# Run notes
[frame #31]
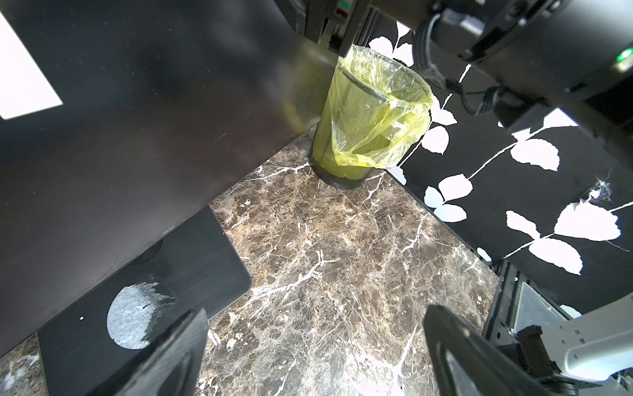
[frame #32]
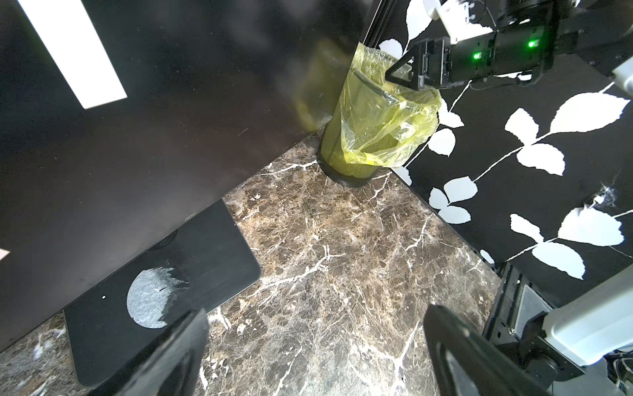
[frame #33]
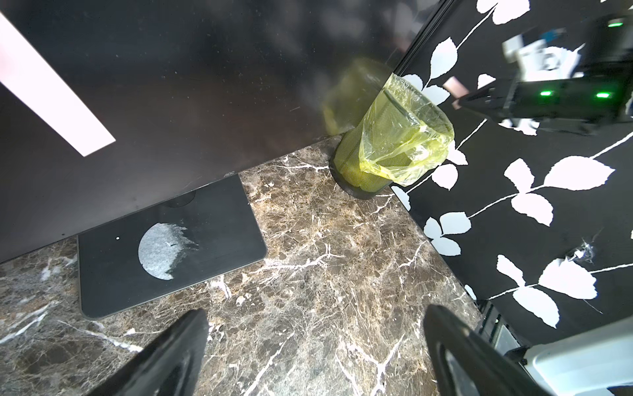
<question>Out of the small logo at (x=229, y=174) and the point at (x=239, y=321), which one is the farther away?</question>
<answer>the point at (x=239, y=321)</answer>
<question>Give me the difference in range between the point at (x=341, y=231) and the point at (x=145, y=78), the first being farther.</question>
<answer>roughly 425 millimeters</answer>
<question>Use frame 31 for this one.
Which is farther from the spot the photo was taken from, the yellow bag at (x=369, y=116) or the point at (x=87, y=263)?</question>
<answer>the yellow bag at (x=369, y=116)</answer>
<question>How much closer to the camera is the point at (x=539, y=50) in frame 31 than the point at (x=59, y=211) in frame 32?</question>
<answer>53 millimeters</answer>
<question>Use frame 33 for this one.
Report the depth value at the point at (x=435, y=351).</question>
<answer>roughly 91 millimeters</answer>
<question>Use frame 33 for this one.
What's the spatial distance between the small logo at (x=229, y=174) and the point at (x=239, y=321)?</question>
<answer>roughly 223 millimeters</answer>
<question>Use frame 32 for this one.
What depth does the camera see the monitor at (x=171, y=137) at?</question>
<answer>roughly 174 millimeters</answer>
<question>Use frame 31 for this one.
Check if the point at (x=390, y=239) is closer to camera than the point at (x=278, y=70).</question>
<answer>no</answer>
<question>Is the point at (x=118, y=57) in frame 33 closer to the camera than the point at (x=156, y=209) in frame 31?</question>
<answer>yes</answer>
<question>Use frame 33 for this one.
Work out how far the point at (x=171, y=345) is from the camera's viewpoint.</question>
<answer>roughly 71 millimeters</answer>
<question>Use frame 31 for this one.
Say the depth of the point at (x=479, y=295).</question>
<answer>roughly 546 millimeters</answer>
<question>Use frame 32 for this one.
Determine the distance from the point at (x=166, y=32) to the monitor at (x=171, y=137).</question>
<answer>roughly 70 millimeters</answer>
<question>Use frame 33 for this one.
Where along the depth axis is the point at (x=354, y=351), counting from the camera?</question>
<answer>roughly 408 millimeters</answer>
